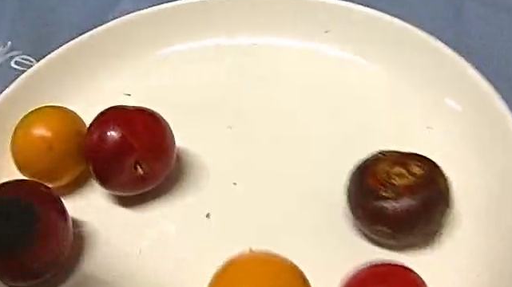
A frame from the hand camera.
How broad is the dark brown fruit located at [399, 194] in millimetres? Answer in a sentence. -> Edge to edge, the dark brown fruit located at [399, 194] spans 40 millimeters.
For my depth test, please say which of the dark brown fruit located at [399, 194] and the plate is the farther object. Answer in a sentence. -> Of the dark brown fruit located at [399, 194] and the plate, the one sitting further away is the plate.
